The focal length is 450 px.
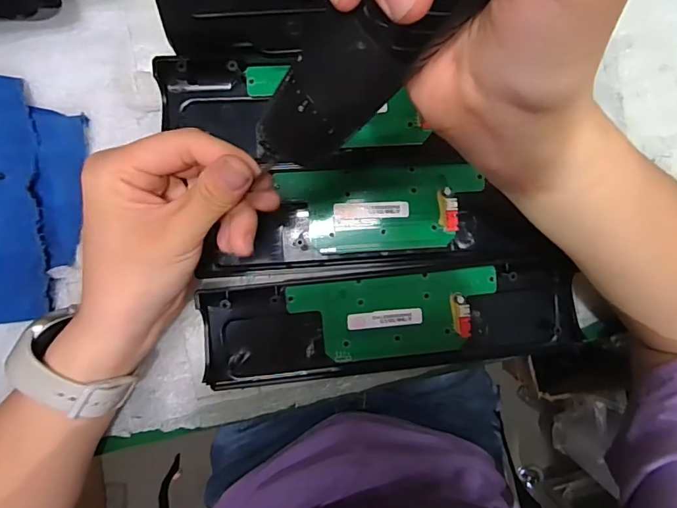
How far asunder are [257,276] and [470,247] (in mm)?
145

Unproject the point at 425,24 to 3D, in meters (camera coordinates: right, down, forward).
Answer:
(0.027, -0.070, 0.135)

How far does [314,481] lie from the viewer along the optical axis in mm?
398

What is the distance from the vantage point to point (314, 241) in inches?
11.42

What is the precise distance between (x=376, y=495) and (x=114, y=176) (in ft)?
1.050

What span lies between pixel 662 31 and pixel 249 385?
1.226 ft

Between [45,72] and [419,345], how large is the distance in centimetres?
29.4

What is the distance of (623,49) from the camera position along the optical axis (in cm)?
29.9

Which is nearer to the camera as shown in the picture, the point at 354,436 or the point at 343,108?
the point at 343,108

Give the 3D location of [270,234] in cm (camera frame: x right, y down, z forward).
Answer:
(-4.5, -1.3, 30.3)

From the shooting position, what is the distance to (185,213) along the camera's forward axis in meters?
0.214

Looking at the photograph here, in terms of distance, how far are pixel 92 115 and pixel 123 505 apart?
1091mm

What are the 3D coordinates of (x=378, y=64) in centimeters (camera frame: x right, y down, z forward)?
(1.3, -6.0, 14.1)

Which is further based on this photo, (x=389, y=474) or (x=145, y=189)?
(x=389, y=474)

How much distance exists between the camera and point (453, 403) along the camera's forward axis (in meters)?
0.459

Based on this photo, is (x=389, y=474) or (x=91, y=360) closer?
(x=91, y=360)

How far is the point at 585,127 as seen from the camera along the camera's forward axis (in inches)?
5.69

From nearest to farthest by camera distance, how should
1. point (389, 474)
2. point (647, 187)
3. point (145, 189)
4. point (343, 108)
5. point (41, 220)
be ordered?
point (343, 108), point (647, 187), point (145, 189), point (41, 220), point (389, 474)

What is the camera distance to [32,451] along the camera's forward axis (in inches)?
9.49

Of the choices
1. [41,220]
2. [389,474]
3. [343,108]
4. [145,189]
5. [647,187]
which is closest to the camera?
[343,108]

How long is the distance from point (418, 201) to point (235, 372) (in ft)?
0.539

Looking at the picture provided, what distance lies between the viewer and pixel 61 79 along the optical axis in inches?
11.52

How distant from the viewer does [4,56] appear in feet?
0.969
